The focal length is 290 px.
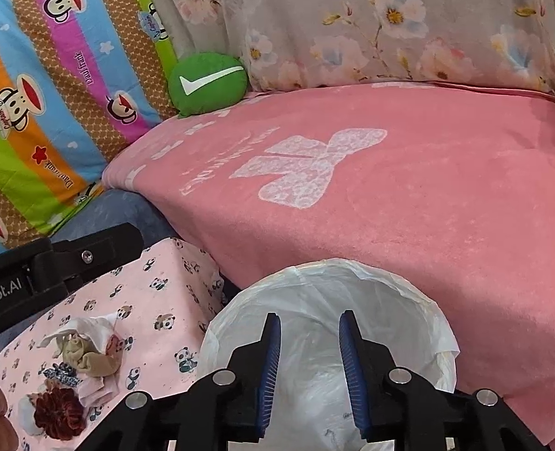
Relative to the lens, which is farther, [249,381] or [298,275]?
[298,275]

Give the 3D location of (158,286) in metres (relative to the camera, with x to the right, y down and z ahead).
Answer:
(-0.189, 0.091, 0.423)

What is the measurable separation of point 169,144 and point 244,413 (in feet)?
3.116

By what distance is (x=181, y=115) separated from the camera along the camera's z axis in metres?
1.190

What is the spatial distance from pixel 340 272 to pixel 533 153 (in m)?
0.377

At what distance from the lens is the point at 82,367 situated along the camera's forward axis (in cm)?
27.9

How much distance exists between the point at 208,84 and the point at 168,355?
1097mm

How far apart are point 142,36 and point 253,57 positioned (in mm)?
502

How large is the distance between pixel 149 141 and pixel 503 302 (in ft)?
3.778

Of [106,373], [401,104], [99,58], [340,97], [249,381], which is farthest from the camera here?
[99,58]

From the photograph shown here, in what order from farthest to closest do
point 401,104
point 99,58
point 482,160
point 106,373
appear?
point 99,58 → point 401,104 → point 482,160 → point 106,373

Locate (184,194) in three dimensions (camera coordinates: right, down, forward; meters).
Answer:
(-0.185, -0.064, 0.558)

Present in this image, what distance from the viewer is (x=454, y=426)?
0.183 feet

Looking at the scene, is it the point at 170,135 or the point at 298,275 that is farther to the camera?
the point at 170,135

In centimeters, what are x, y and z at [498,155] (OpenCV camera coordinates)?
(33.7, -12.0, 34.8)

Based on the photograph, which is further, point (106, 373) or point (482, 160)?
point (482, 160)

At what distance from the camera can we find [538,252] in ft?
0.694

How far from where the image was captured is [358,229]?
325mm

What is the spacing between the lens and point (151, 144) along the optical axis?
979mm

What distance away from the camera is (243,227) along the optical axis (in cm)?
43.9

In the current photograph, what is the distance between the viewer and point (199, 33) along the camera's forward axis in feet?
3.422

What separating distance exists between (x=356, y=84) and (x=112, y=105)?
2.997 feet

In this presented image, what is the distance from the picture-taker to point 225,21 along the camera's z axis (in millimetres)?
964
